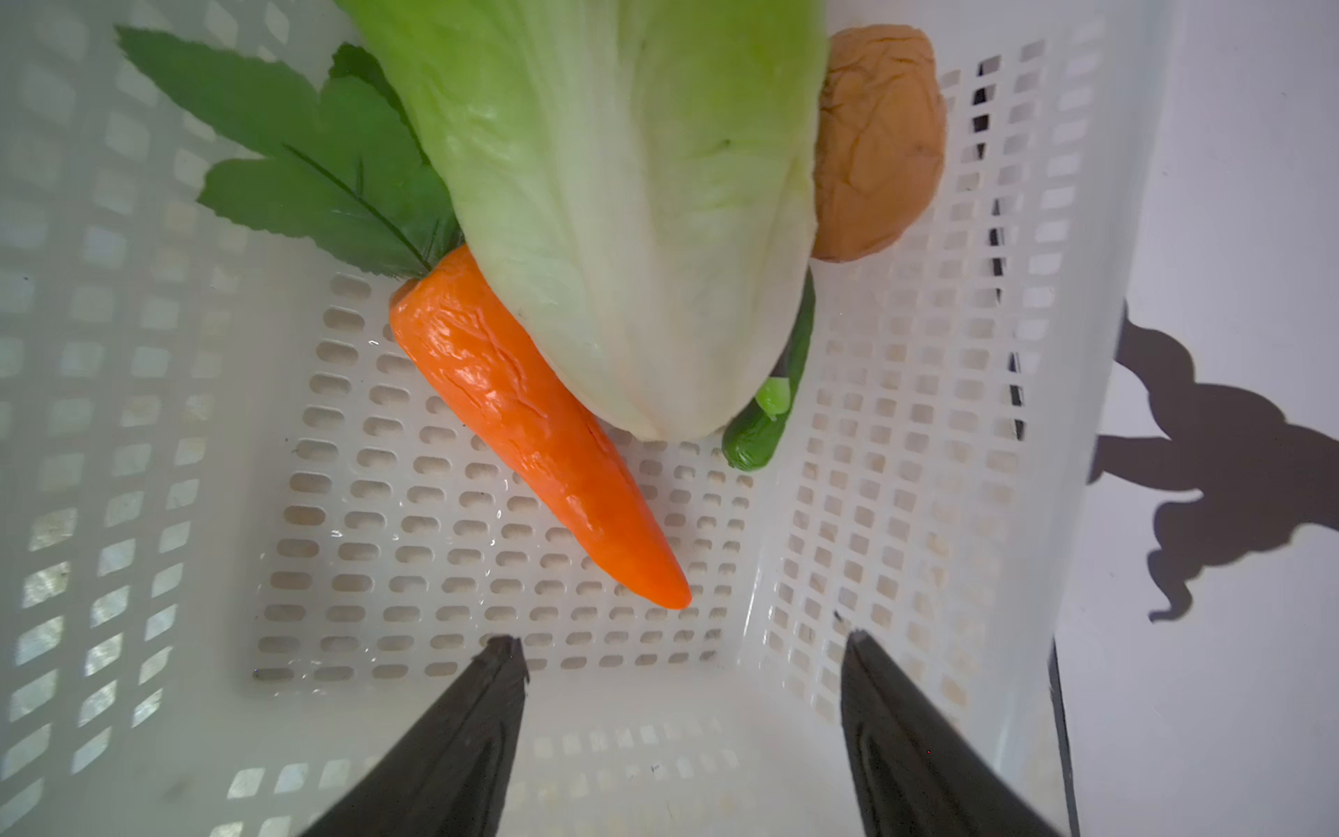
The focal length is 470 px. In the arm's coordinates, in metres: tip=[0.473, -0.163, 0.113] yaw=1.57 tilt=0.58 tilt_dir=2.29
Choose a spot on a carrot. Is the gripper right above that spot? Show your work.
Carrot: at (462, 338)
Where the gripper would land: (577, 538)
Error right in the image ≈ -0.034 m
Error up in the image ≈ 0.063 m
Image right, in the arm's axes = (cos(yaw), sin(yaw)) = (cos(1.57), sin(1.57)) = (0.001, 1.000)
Image up, in the arm's axes = (-sin(yaw), cos(yaw)) = (-1.000, 0.001)
Move = error right × image right + error up × image up = -0.034 × (0.001, 1.000) + 0.063 × (-1.000, 0.001) = (-0.063, -0.034) m
Target = tip + move = (0.473, -0.163) + (-0.063, -0.034) = (0.410, -0.197) m
Distance to move = √((-0.063)² + (-0.034)²) = 0.072 m
Lined up (within 0.02 m)? 0.072 ≥ 0.02, so no
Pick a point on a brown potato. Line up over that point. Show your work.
Brown potato: at (881, 120)
Where the gripper would land: (577, 538)
Error right in the image ≈ 0.098 m
Error up in the image ≈ 0.133 m
Image right, in the arm's axes = (cos(yaw), sin(yaw)) = (cos(1.57), sin(1.57)) = (0.001, 1.000)
Image up, in the arm's axes = (-sin(yaw), cos(yaw)) = (-1.000, 0.001)
Move = error right × image right + error up × image up = 0.098 × (0.001, 1.000) + 0.133 × (-1.000, 0.001) = (-0.133, 0.098) m
Target = tip + move = (0.473, -0.163) + (-0.133, 0.098) = (0.340, -0.065) m
Distance to move = √((-0.133)² + 0.098²) = 0.165 m
Already lined up (within 0.02 m)? 0.165 ≥ 0.02, so no
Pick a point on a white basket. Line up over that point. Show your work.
White basket: at (276, 545)
Where the gripper would land: (577, 538)
Error right in the image ≈ -0.088 m
Error up in the image ≈ 0.002 m
Image right, in the arm's axes = (cos(yaw), sin(yaw)) = (cos(1.57), sin(1.57)) = (0.001, 1.000)
Image up, in the arm's axes = (-sin(yaw), cos(yaw)) = (-1.000, 0.001)
Move = error right × image right + error up × image up = -0.088 × (0.001, 1.000) + 0.002 × (-1.000, 0.001) = (-0.002, -0.088) m
Target = tip + move = (0.473, -0.163) + (-0.002, -0.088) = (0.471, -0.251) m
Distance to move = √((-0.002)² + (-0.088)²) = 0.088 m
Already lined up (within 0.02 m)? 0.088 ≥ 0.02, so no
